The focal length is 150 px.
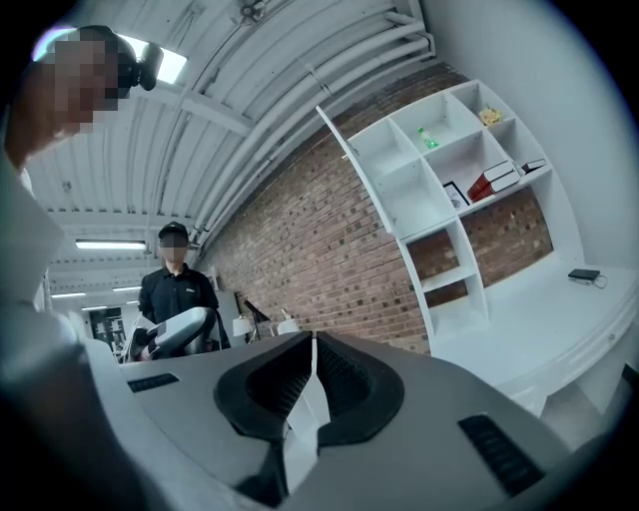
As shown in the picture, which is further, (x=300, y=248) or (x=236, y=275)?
(x=236, y=275)

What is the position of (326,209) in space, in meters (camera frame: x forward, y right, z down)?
(1.197, 0.074, -0.384)

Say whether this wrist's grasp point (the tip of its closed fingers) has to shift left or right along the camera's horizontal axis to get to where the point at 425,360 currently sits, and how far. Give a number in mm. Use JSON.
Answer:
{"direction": "right", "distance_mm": 60}

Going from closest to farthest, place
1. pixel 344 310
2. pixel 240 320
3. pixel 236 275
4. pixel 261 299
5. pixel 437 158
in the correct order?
pixel 437 158, pixel 344 310, pixel 240 320, pixel 261 299, pixel 236 275

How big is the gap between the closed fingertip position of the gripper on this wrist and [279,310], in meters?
1.588

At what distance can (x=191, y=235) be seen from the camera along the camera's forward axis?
6.707 ft

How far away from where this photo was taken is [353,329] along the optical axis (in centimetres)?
109.0

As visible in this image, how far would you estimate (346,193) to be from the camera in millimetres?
1099

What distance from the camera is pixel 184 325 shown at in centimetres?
12.8

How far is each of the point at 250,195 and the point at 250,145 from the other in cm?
77.1

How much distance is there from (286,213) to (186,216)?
2.113 meters

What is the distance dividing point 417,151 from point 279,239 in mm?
1329

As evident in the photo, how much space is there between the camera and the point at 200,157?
1306mm

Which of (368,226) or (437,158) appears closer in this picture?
(437,158)

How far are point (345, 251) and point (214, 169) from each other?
6.374 feet

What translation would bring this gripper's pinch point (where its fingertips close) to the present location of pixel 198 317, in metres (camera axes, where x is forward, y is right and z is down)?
(0.030, -0.128, 0.017)

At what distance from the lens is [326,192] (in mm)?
1193

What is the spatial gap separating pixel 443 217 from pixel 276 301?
1.608m

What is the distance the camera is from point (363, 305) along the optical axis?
41.25 inches

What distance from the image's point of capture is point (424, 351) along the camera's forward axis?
0.795 m

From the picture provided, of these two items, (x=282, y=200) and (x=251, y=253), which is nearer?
(x=282, y=200)

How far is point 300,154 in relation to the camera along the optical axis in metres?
1.348

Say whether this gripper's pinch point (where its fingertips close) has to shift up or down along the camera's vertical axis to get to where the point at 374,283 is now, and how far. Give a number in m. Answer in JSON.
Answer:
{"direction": "down", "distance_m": 0.142}

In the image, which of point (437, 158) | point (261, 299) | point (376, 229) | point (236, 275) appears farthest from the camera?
point (236, 275)

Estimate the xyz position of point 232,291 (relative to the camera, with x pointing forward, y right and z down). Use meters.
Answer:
(1.946, -1.219, 0.512)

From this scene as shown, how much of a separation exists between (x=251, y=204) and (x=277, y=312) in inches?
54.19

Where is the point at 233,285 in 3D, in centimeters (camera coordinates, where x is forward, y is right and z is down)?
(209.4, -128.8, 45.6)
